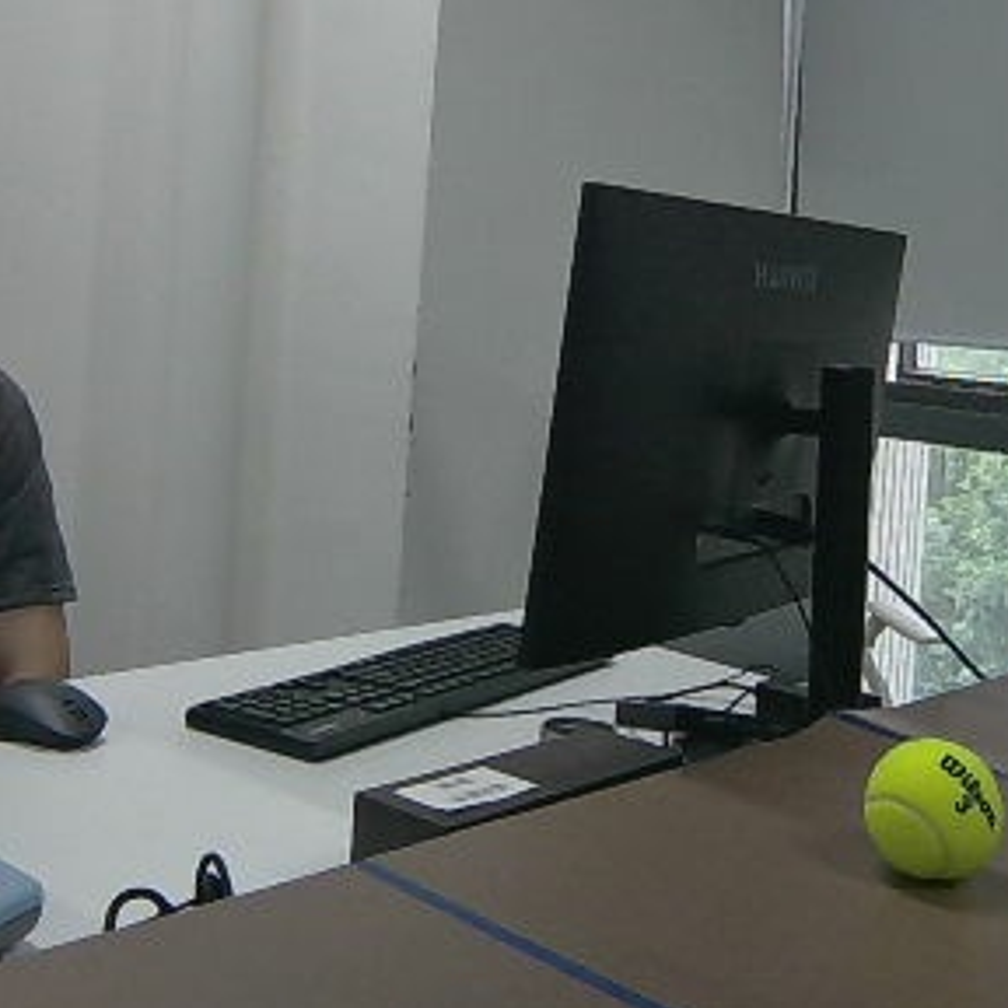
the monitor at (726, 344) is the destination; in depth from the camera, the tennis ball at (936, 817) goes farther
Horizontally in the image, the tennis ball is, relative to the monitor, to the right.
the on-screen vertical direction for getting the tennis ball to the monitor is up
